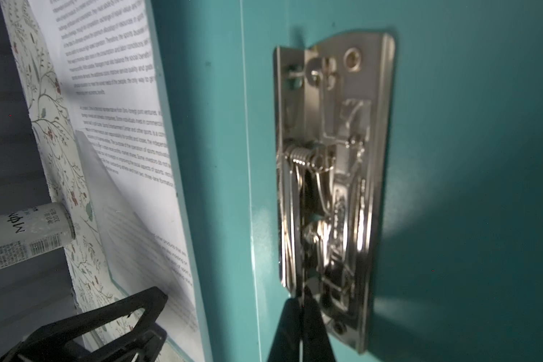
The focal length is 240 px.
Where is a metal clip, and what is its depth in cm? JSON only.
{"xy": [333, 80], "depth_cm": 7.0}
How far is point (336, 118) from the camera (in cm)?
7.3
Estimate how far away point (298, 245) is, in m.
0.09
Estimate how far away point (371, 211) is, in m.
0.07
